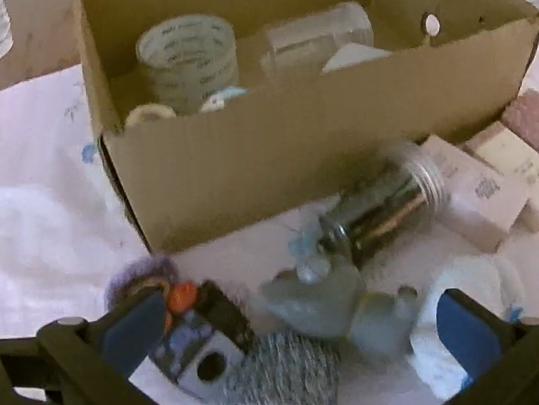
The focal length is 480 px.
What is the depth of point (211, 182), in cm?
25.3
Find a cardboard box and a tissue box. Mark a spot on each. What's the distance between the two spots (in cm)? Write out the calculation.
Cardboard box: pixel (192, 180), depth ~ 24.5 cm
Tissue box: pixel (485, 206), depth ~ 27.4 cm
Gap in the image plane ~ 17.0 cm
Depth gap = 27.4 - 24.5 = 2.9 cm
Straight-line distance = sqrt(gap in the image plane**2 + depth gap**2) = sqrt(17.0**2 + 2.9**2) = 17.2 cm
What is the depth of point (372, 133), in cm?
28.2
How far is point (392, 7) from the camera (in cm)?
44.7
